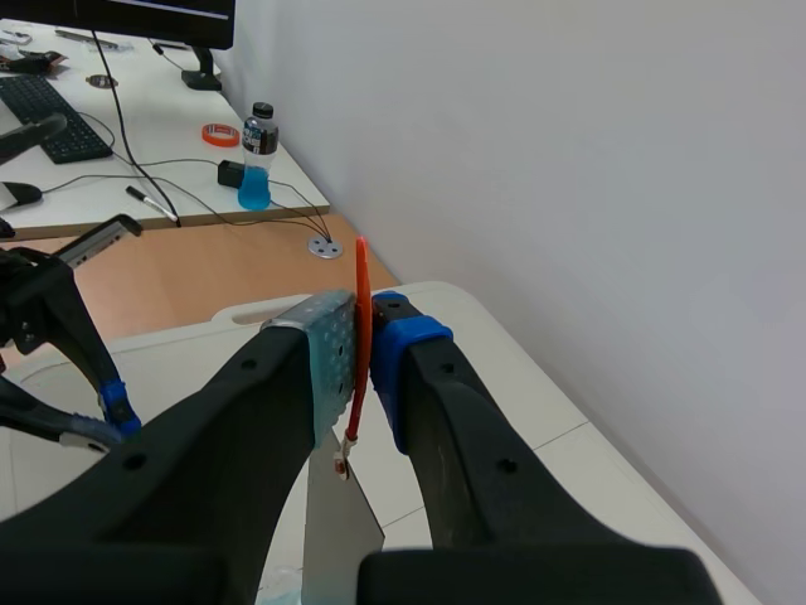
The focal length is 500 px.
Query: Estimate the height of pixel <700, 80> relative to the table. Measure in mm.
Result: 336
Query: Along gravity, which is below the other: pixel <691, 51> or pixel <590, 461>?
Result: pixel <590, 461>
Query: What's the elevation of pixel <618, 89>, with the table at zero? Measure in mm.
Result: 291
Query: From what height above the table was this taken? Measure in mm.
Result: 398
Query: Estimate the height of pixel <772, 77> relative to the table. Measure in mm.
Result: 363
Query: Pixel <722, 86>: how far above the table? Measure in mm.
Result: 339
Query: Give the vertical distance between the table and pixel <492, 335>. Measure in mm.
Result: 0
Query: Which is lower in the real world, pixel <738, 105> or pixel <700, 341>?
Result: pixel <700, 341>
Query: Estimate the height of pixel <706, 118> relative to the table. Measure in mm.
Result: 307
